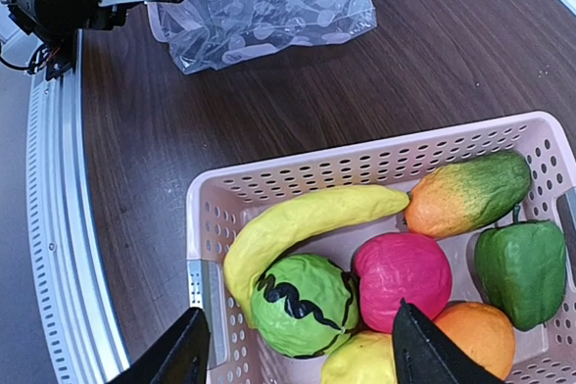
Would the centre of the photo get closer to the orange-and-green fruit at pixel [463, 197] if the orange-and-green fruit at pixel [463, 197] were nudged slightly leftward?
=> Yes
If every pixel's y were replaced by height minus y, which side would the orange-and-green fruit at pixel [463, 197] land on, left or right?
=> Right
